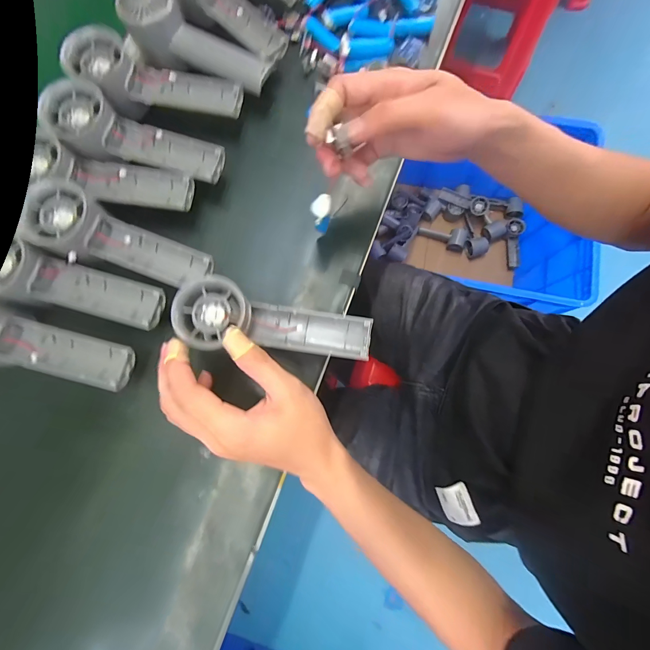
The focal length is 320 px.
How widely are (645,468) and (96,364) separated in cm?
42.2

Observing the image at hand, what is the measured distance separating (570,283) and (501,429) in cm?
61.7

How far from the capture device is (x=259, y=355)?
0.23m

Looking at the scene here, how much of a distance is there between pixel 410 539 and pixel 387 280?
1.094 feet

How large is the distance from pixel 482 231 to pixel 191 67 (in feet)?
3.18

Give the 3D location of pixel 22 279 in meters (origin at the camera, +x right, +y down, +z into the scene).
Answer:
(-0.254, -0.038, 0.273)

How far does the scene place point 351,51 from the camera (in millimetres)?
334

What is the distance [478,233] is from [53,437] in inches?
44.87

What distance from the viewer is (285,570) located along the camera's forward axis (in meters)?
1.03

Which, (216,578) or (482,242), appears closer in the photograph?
(216,578)

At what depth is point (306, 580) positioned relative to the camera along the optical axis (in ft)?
3.36

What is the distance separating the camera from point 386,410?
0.47m

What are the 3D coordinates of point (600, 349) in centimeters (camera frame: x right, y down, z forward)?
(25.3, 2.3, 29.9)

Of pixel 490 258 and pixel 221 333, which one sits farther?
pixel 490 258

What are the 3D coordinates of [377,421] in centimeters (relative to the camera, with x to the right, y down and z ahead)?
(7.5, 13.8, 46.6)

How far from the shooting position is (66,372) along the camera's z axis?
27.0 centimetres

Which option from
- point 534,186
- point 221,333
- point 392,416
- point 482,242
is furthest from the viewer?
point 482,242

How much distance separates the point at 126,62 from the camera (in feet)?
1.05

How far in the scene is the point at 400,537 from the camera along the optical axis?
0.881 feet

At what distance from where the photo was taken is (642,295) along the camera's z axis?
0.889ft

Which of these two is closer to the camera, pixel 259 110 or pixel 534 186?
pixel 534 186

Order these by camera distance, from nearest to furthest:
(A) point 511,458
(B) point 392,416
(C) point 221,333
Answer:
1. (C) point 221,333
2. (A) point 511,458
3. (B) point 392,416

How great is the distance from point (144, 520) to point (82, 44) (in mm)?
434
